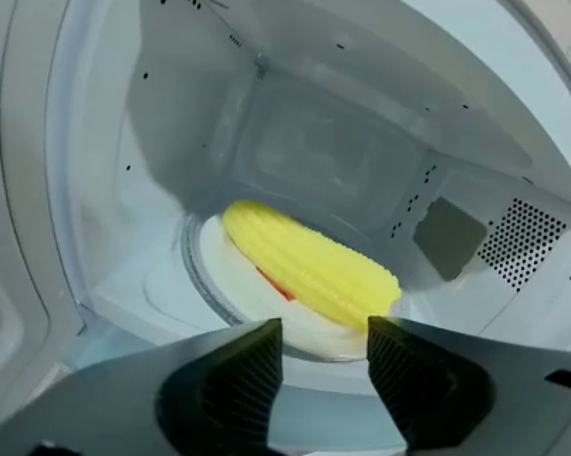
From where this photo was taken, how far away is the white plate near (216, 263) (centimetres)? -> ~14.9 cm.
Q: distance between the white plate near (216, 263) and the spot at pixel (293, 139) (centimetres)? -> ~18.6 cm.
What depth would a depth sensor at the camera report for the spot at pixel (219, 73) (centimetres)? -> ~17.1 cm.
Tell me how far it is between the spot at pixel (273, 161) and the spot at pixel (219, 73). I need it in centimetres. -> ~12.8 cm.
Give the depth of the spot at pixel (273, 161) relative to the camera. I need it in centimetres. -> ~27.7 cm.
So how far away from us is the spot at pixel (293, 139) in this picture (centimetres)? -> ~26.2 cm.
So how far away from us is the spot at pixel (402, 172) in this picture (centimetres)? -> ~25.6 cm.
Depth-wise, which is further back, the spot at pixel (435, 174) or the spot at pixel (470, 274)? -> The spot at pixel (435, 174).
